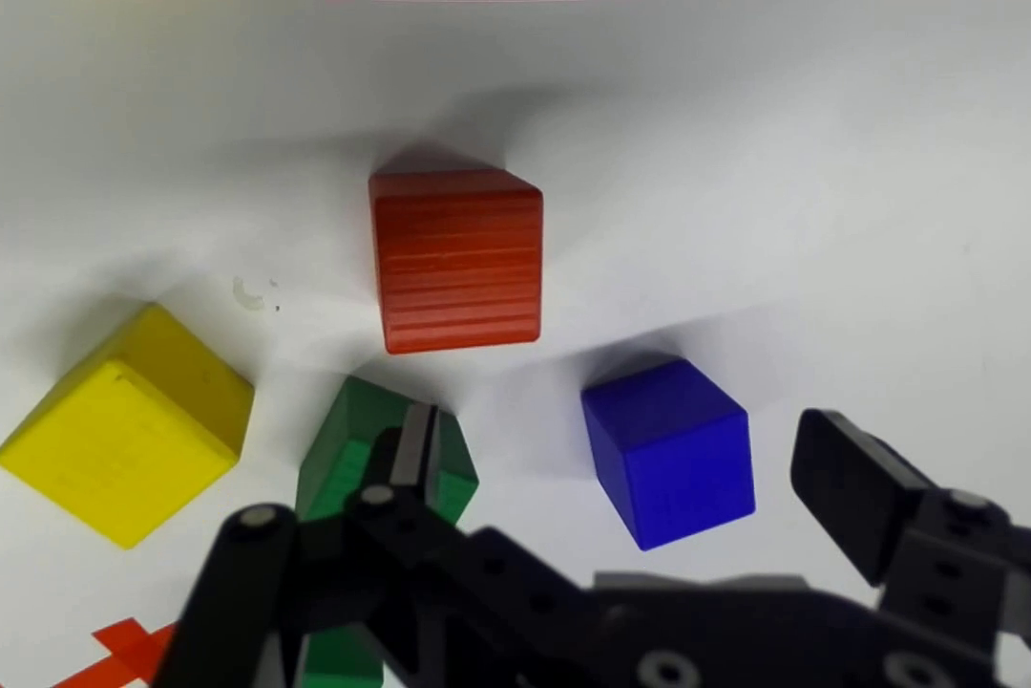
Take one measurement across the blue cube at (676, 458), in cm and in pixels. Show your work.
Real size: about 6.7 cm
Edges: (647, 369), (701, 531)
Size in pixels = sqrt((701 - 647)^2 + (531 - 369)^2) = 171 px
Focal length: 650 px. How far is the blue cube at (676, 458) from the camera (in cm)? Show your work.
Distance from the camera = focal length * real size / size in pixels = 650 * 6.7 / 171 = 25.5 cm
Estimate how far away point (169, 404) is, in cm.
19.6
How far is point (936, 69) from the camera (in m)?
0.254
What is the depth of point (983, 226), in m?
0.288
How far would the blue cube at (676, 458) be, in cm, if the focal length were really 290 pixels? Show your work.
Distance from the camera = focal length * real size / size in pixels = 290 * 6.7 / 171 = 11.4 cm
